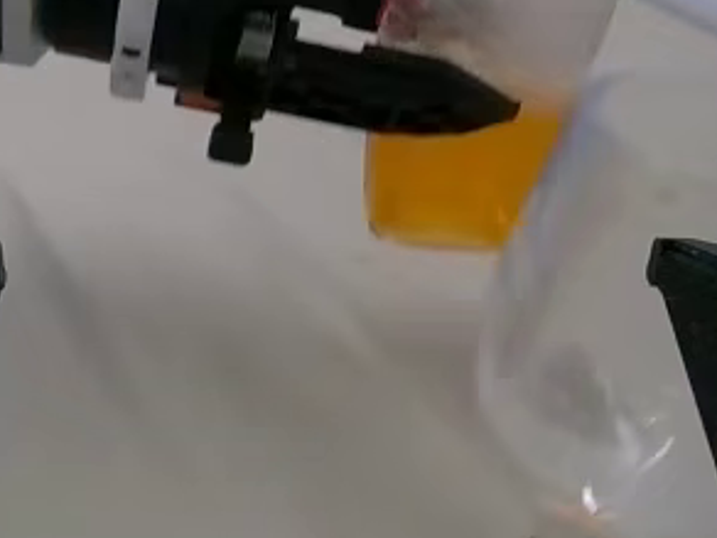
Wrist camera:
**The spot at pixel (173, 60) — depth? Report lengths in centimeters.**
26.3 cm.

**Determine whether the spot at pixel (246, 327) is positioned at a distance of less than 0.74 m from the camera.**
Yep.

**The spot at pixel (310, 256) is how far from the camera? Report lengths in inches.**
16.7 in.

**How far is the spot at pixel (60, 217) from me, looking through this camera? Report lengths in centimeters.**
41.1 cm.

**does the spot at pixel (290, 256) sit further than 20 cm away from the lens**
Yep.

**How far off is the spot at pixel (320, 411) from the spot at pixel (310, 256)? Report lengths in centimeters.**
9.5 cm.

